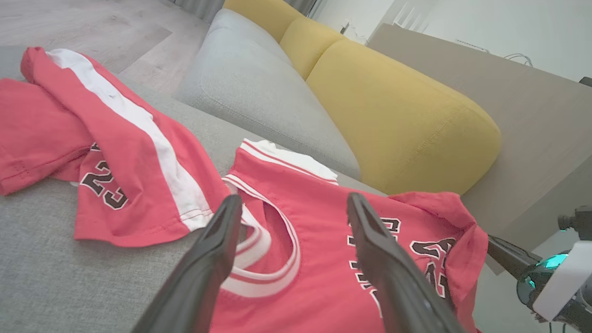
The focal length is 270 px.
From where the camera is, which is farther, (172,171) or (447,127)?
(447,127)

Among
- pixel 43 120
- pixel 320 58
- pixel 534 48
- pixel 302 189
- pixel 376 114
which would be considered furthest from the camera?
pixel 320 58

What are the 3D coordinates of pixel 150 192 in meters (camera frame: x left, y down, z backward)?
(0.125, 0.022, -0.225)

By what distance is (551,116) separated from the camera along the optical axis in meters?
0.752

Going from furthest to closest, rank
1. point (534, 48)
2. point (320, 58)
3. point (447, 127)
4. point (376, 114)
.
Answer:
point (320, 58)
point (534, 48)
point (376, 114)
point (447, 127)

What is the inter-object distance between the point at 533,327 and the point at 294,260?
61.0 cm

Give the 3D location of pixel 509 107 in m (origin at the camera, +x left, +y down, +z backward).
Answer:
(-0.706, -0.196, -0.866)

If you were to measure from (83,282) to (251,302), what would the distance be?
0.385ft

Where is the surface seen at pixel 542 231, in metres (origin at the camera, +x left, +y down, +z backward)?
(-0.724, 0.193, -0.771)

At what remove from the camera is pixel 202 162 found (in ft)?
0.952

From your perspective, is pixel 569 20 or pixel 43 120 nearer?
pixel 43 120

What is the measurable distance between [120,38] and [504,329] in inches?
73.64

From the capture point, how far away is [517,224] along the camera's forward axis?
74.8 cm

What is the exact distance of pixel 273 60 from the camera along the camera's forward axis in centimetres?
125.6

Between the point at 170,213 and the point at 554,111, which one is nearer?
the point at 170,213

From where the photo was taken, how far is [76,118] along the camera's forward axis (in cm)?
21.0

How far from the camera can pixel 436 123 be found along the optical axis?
744 millimetres

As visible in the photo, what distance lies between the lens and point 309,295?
0.240m

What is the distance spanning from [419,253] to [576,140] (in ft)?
2.355

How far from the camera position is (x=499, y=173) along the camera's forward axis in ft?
2.684

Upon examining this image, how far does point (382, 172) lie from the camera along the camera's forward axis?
82.5cm

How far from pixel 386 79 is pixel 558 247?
74.3 cm

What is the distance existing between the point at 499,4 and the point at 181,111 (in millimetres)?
1729
